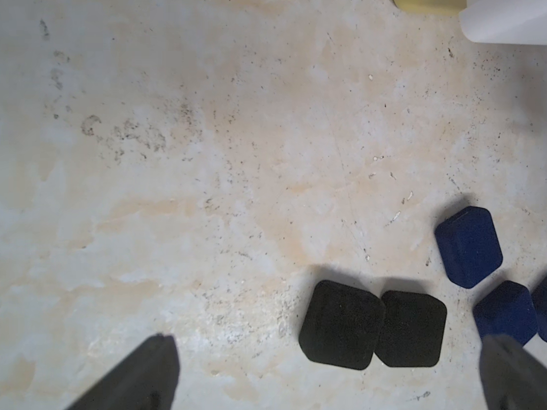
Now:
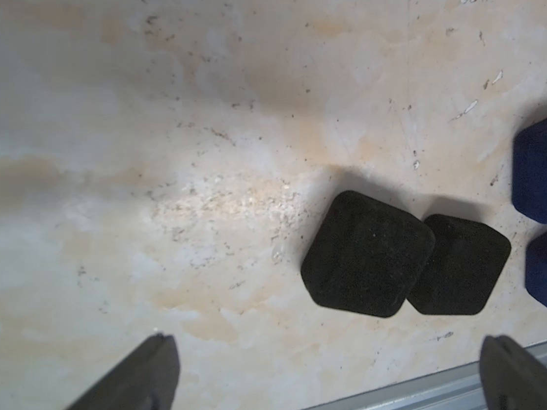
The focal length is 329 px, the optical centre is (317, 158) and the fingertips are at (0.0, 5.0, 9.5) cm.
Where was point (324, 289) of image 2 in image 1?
[313, 348]
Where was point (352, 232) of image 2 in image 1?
[326, 306]
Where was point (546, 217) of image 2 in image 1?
[467, 282]
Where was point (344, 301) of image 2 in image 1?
[329, 357]
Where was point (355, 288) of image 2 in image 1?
[334, 346]
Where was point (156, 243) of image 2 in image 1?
[207, 327]
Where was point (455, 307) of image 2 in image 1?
[414, 359]
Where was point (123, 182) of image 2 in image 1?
[190, 289]
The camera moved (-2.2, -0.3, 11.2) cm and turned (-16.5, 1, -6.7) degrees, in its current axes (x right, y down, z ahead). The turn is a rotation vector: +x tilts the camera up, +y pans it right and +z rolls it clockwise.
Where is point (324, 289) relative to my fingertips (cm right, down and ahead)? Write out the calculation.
Same point in image 1: (313, 348)
Lens distortion: small, but non-square pixels can throw off triangulation
Depth: about 15.6 cm
Right of the camera: about 0.3 cm
Down from the camera: about 5.8 cm
From the fingertips = (right, down, depth) - fingertips = (0.3, 5.8, 15.6) - (0.0, 5.0, 9.5) = (0.3, 0.8, 6.1) cm
If I closed now, would that point be between the fingertips? no
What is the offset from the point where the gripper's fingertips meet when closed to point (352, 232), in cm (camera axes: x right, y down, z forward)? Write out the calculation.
Same point in image 1: (326, 306)
Lens distortion: small
Without the rotation = (326, 306) rotated by (16.5, -1, 6.7) degrees = (309, 203)
Parallax in x = 309 - 352 = -43 px
Pixels from centre = 309 - 317 = -8 px
Depth = (focal length * move right - pixels from centre * move ahead) / parallax = (329 * (-2.2) - (-8) * 11.2) / (-43) = (-723.8 - (-89.6)) / (-43) = -634.2 / (-43) = 14.7 cm
Right of the camera: about 1.5 cm
Down from the camera: about 3.1 cm
From the fingertips = (right, down, depth) - fingertips = (1.5, 3.1, 14.7) - (0.0, 5.0, 9.5) = (1.5, -1.9, 5.2) cm
If I closed now, would that point be between the fingertips? no
